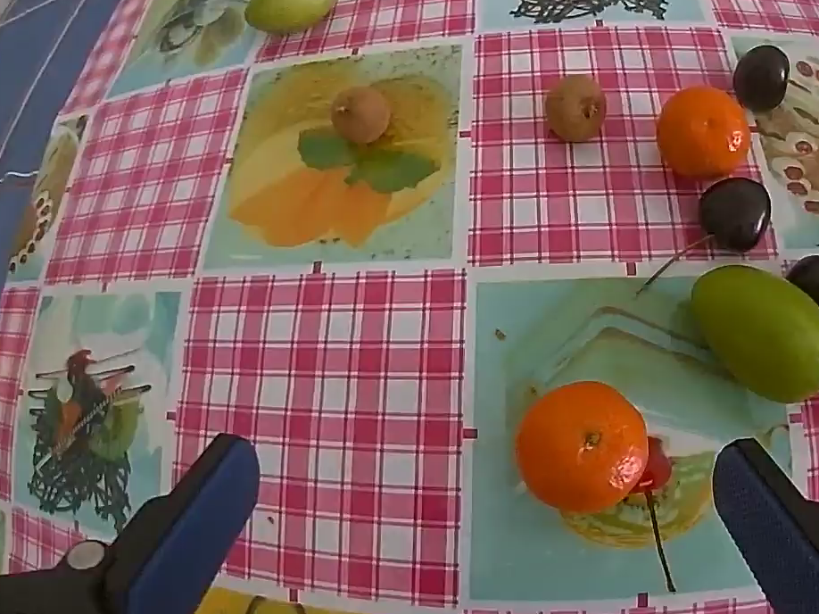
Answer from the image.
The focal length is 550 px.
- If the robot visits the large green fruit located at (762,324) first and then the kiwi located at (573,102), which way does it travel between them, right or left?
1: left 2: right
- 1: left
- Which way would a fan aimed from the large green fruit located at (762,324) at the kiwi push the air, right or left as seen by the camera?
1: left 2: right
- 1: left
